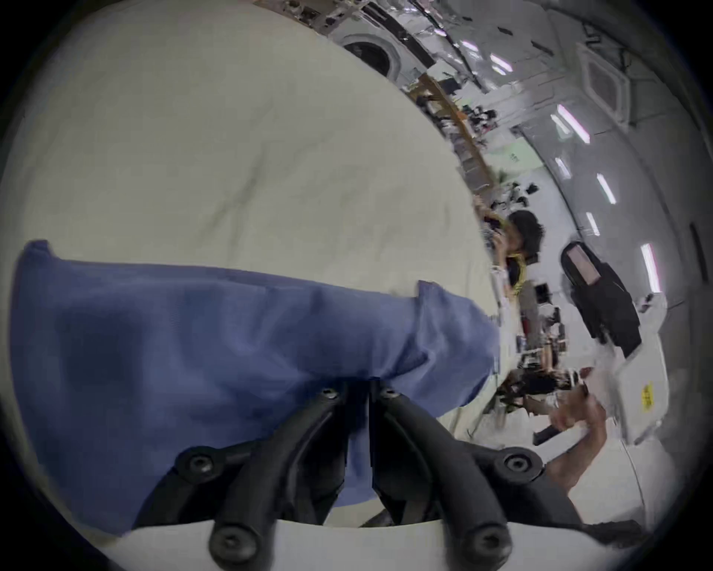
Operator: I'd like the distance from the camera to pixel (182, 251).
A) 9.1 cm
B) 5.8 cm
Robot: A
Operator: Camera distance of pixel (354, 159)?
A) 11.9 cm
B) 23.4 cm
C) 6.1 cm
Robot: B
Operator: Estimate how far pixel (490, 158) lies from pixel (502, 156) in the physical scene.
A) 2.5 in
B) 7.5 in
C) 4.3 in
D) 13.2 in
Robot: D
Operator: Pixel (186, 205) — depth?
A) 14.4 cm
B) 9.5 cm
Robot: B
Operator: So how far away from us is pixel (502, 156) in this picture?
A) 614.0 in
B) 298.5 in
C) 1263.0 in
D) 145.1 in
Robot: D
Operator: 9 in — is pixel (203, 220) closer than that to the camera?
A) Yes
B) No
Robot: A
